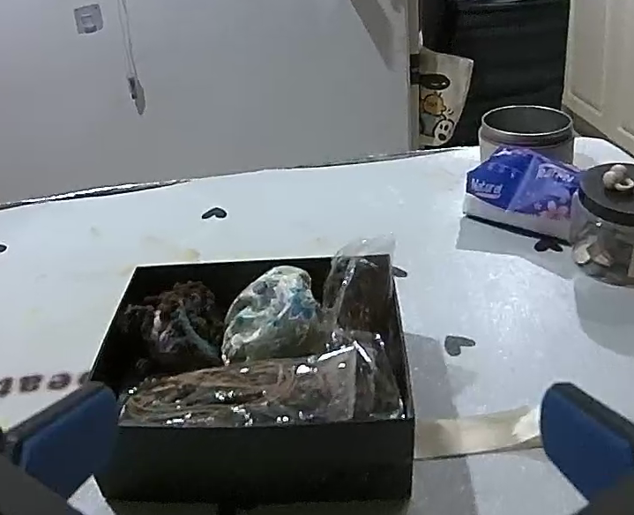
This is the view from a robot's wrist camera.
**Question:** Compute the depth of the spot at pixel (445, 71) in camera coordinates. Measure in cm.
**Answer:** ~144.2 cm

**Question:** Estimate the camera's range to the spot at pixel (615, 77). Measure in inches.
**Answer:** ~91.5 in

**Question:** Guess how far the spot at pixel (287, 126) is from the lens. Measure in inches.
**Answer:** ~55.3 in

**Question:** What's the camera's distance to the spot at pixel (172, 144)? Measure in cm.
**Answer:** ~138.6 cm

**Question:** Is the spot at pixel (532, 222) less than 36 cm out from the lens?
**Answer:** no

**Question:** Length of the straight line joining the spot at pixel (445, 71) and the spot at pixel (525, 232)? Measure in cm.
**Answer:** ~89.9 cm

